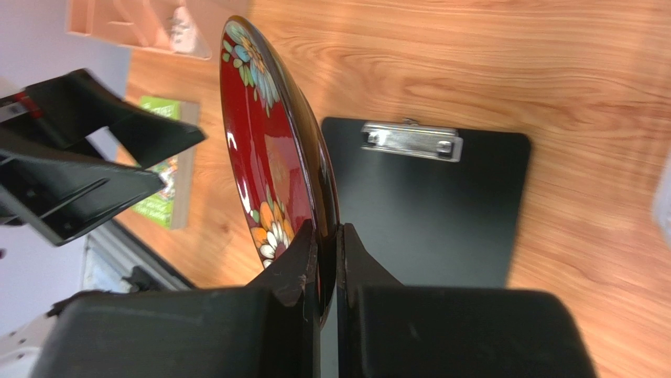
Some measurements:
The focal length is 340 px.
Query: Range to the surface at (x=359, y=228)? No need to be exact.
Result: roughly 36 centimeters
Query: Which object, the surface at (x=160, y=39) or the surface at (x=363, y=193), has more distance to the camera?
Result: the surface at (x=160, y=39)
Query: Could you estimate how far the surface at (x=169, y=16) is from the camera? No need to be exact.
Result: roughly 45 centimeters
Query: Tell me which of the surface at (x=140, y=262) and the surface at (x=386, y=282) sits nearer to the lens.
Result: the surface at (x=386, y=282)
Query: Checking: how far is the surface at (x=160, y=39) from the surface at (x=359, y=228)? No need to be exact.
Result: roughly 43 centimeters
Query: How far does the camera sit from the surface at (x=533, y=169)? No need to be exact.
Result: roughly 27 centimeters
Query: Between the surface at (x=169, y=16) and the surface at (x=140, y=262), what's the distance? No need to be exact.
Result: roughly 43 centimeters
